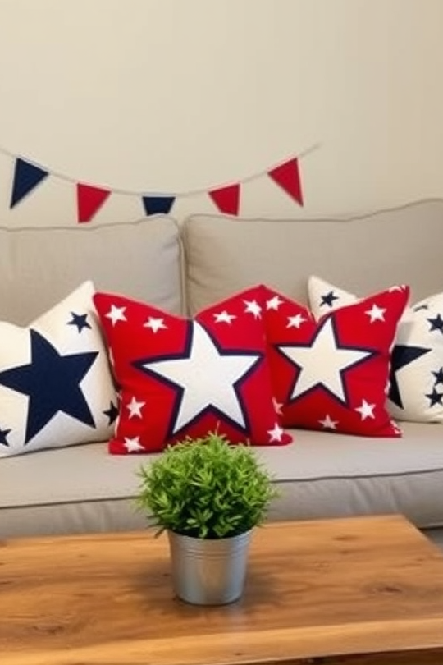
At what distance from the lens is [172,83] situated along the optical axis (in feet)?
9.94

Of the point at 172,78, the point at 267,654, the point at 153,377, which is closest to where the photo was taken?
the point at 267,654

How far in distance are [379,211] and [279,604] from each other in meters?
1.63

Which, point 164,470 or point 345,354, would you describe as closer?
point 164,470

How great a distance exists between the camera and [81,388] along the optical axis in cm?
249

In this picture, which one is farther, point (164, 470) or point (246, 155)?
point (246, 155)

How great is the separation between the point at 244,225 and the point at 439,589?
1383 millimetres

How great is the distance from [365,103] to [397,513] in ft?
4.10

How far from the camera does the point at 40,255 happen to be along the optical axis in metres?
2.73

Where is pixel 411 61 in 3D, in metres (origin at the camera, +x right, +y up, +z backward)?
(0.50, 0.71, -3.19)

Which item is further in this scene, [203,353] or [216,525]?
[203,353]

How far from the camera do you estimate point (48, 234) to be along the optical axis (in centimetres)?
278

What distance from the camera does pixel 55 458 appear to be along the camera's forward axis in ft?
7.93

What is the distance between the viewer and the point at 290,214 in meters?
3.18

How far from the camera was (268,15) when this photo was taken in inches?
121

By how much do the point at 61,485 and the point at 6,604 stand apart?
63 centimetres

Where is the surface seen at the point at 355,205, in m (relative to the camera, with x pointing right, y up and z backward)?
(0.36, 0.34, -3.22)

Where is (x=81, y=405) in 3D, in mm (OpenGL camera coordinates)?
(-293, -152, -2485)

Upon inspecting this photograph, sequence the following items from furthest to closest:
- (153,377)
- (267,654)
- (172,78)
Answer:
1. (172,78)
2. (153,377)
3. (267,654)

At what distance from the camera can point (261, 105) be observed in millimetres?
3106

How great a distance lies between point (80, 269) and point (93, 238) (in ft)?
0.30

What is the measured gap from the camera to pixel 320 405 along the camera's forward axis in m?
2.62

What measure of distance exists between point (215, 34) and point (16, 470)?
1.30 meters
